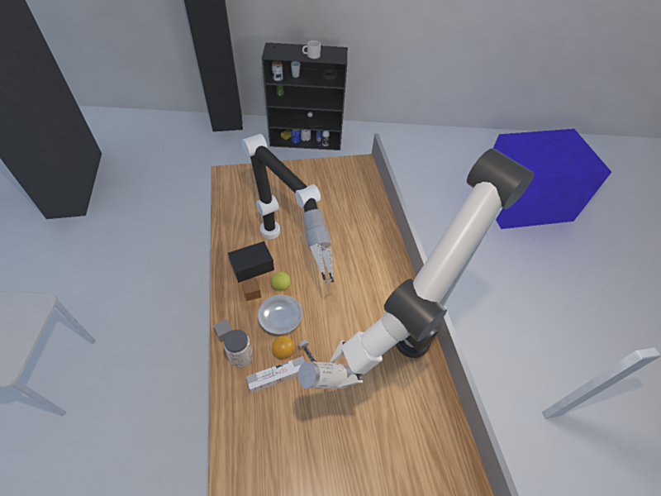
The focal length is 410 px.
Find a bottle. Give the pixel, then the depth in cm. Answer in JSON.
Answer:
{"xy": [323, 374], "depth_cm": 97.6}

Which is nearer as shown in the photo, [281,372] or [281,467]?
[281,467]

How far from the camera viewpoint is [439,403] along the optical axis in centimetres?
136.6

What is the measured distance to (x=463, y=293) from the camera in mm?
2542

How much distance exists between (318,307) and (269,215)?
42.8cm

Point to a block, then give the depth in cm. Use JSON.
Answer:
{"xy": [222, 329], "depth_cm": 144.2}

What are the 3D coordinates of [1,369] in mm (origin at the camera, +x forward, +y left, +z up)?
(1671, 1348, -499)

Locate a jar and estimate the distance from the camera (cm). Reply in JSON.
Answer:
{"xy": [238, 348], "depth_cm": 131.1}

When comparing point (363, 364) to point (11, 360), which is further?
point (11, 360)

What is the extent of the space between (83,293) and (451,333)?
7.037 ft

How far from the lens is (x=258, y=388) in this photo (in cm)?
134.5

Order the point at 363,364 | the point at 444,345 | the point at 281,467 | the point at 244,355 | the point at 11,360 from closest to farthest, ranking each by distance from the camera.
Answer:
the point at 363,364, the point at 281,467, the point at 244,355, the point at 444,345, the point at 11,360

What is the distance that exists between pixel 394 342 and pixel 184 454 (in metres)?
1.495

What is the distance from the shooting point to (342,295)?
1608mm

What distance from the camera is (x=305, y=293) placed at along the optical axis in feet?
5.274

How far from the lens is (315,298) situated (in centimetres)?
159.6

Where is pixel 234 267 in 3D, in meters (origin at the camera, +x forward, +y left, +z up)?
(1.578, 0.372, -0.075)

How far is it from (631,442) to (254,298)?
202.0 cm

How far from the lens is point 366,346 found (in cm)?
95.5

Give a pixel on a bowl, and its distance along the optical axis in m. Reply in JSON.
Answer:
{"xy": [279, 314], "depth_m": 1.540}

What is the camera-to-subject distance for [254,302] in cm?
157.0
